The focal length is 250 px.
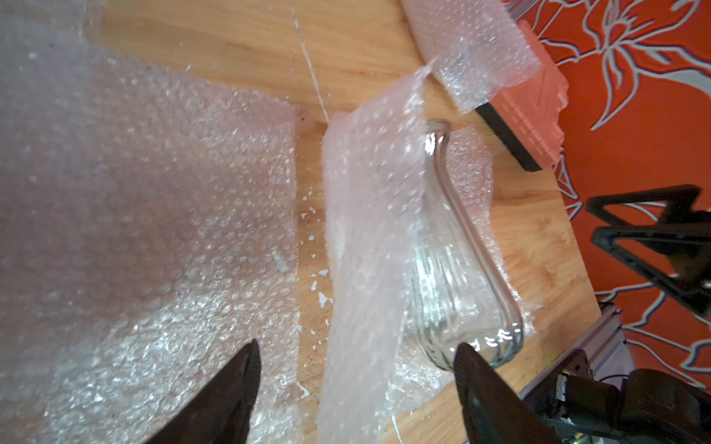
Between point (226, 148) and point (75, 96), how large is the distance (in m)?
0.100

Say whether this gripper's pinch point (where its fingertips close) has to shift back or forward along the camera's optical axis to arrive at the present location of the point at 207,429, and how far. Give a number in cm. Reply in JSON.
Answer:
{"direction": "back", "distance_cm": 3.1}

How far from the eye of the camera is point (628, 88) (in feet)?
1.674

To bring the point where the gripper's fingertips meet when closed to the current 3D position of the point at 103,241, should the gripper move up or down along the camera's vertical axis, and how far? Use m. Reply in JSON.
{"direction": "up", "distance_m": 0.033}

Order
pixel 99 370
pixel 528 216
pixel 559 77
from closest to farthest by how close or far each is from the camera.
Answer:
pixel 99 370
pixel 528 216
pixel 559 77

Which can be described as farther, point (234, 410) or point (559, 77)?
point (559, 77)

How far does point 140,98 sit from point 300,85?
0.147m

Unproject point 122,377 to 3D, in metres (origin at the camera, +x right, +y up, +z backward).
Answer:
(-0.153, -0.098, -0.160)

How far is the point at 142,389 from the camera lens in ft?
0.536

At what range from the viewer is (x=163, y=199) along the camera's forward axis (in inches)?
7.64

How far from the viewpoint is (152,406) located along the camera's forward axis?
0.164 meters

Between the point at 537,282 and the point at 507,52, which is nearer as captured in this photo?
the point at 507,52

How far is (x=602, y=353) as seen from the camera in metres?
0.477

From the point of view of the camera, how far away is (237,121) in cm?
23.7

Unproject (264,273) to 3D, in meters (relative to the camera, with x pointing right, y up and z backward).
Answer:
(-0.083, -0.048, -0.218)

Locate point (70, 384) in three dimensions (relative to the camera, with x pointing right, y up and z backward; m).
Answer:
(-0.173, -0.095, -0.149)

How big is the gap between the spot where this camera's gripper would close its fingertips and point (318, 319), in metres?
0.149

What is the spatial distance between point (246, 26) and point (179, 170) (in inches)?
6.75

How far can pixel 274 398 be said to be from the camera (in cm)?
20.0

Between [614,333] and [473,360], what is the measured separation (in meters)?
0.693

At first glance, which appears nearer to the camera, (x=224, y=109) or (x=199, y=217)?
(x=199, y=217)

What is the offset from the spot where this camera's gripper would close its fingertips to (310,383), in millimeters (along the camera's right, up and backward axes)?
(-43, -88, -122)

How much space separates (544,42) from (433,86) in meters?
0.457

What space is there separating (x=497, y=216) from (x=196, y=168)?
419 mm

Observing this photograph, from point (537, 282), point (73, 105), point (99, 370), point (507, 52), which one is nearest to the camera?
point (99, 370)

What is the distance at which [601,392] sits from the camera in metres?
0.342

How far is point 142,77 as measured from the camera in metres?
0.207
